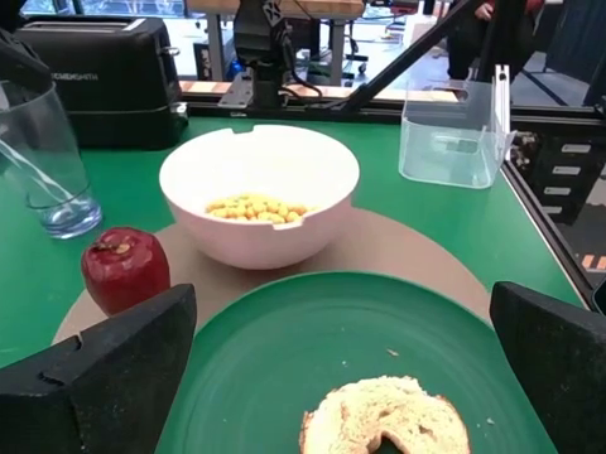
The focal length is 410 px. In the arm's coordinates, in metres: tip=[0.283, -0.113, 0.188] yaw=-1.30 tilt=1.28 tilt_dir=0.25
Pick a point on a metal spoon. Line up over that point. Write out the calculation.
Metal spoon: pixel (25, 160)
Spot straight below the gripper: below the image
Gap right in the image ≈ -0.256 m
Gap up in the image ≈ 0.251 m
Image right, in the arm's axes = (cos(yaw), sin(yaw)) = (cos(-1.30), sin(-1.30)) = (0.267, -0.964)
Image up, in the arm's axes = (-sin(yaw), cos(yaw)) = (0.964, 0.267)
Move = gap right · image right + gap up · image up = -0.256 · (0.267, -0.964) + 0.251 · (0.964, 0.267) = (0.174, 0.314) m
New position = tip + move = (0.283, -0.113) + (0.174, 0.314) = (0.457, 0.201) m
Distance to move = √(0.174² + 0.314²) = 0.359 m
Lined up before the move (within 0.02 m)? 0.359 ≥ 0.02, so no
